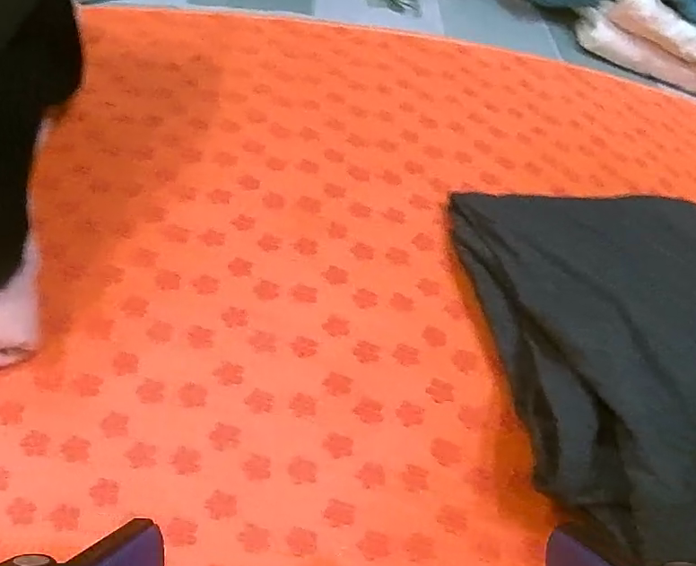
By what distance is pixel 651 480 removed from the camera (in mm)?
233

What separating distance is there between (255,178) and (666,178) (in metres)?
0.283

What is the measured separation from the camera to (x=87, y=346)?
0.905 ft

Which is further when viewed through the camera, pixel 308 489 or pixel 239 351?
pixel 239 351

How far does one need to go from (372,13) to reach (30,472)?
0.416 m

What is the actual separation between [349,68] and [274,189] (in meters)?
0.136

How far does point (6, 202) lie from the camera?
261 mm

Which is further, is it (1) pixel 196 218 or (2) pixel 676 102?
(2) pixel 676 102

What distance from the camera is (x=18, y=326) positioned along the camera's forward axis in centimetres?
25.8

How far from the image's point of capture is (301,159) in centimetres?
37.4

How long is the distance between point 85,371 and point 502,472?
7.16 inches

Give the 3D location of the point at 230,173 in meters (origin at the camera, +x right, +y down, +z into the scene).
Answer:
(-0.063, -0.060, 0.357)

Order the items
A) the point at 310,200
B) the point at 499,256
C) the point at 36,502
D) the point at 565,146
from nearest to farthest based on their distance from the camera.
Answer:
the point at 36,502 → the point at 499,256 → the point at 310,200 → the point at 565,146

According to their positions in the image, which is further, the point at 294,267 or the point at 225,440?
the point at 294,267

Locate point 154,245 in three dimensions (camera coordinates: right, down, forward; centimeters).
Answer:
(-9.3, -2.0, 31.7)

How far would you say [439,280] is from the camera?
1.092ft

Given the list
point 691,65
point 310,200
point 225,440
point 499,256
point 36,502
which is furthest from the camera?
point 691,65

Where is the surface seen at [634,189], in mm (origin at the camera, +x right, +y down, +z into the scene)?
(189, -66, 417)

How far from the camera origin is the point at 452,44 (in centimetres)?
48.9

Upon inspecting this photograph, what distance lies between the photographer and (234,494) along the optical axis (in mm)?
246

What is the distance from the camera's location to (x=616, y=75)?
519 mm

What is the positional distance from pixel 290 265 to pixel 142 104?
0.502 ft

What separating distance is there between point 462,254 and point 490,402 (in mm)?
80
